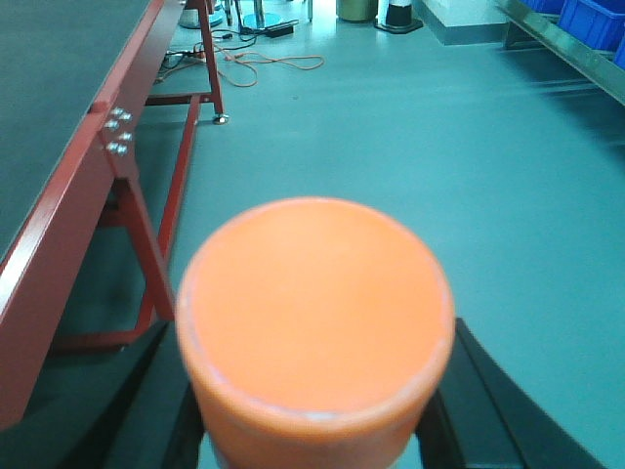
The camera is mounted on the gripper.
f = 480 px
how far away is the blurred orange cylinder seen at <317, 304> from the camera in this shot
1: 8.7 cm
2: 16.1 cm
1: 8.7 cm
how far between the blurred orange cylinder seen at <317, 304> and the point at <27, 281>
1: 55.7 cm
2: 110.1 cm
1: 55.7 cm
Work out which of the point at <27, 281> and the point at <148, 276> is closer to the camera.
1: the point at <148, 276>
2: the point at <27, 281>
2: the point at <27, 281>
